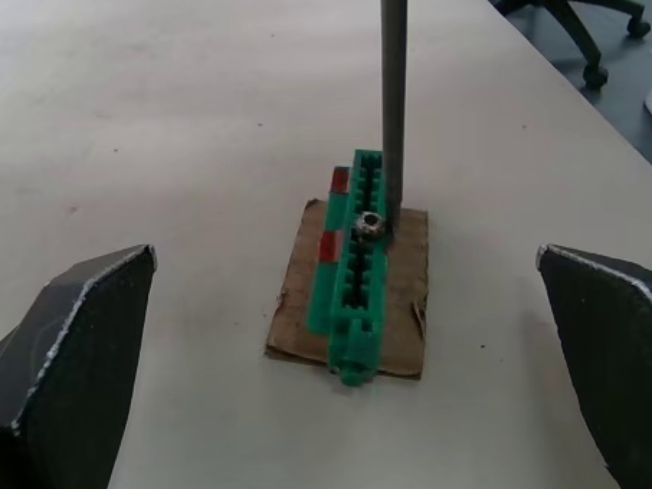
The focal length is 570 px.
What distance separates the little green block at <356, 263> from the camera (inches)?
4.0 in.
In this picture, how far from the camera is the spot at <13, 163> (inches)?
5.7 in.
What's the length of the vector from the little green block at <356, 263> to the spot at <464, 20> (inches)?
5.1 in.
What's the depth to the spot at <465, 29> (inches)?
7.5 in.
